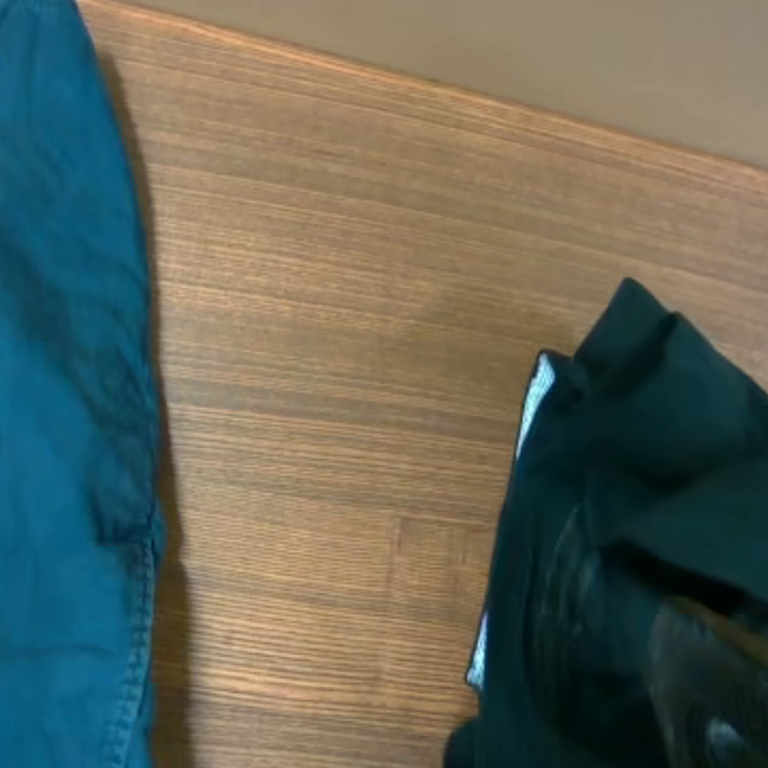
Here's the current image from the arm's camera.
(1) L/R offset to the dark blue garment seen at (11, 225) from the tips in inches? Roughly is fine. Count right as positive.
Solution: -6
(2) camera to the dark blue garment seen at (11, 225) distance pls
Answer in inches. Roughly is fine.
Solution: 13
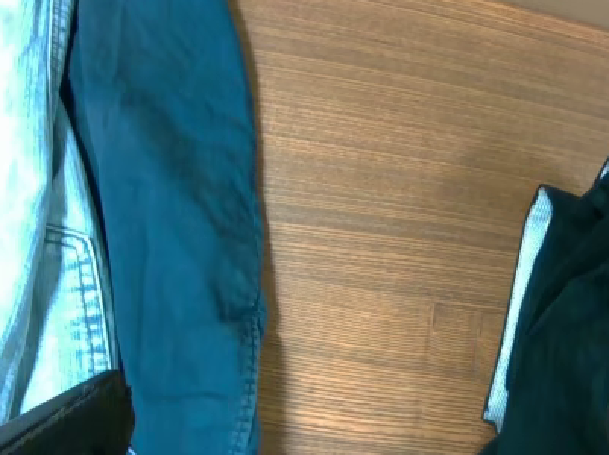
(3) L/R offset to the dark blue garment seen at (163, 112) from the tips in inches? Roughly is fine. Use signs: + is right.
Solution: -5
(4) camera to the dark blue garment seen at (163, 112) distance pls
Answer in inches. Roughly is fine.
Solution: 13
